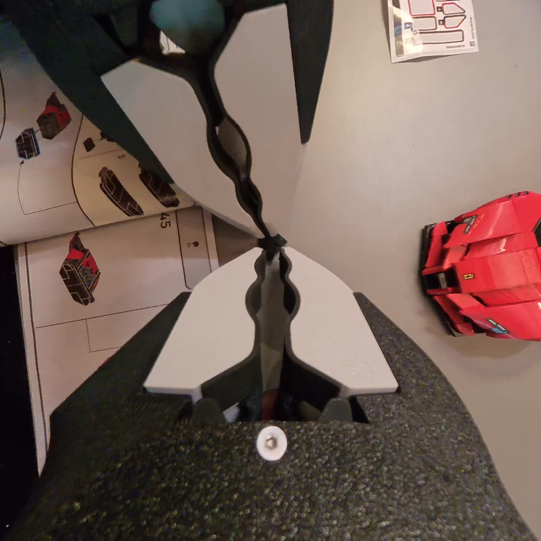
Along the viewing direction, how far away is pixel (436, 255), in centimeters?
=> Approximately 13.8 cm
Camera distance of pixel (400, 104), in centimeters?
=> Approximately 15.5 cm
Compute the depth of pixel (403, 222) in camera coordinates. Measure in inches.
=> Approximately 5.9 in
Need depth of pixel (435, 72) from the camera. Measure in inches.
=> Approximately 6.1 in
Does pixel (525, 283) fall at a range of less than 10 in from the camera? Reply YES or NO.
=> YES
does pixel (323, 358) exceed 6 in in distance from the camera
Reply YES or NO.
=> NO
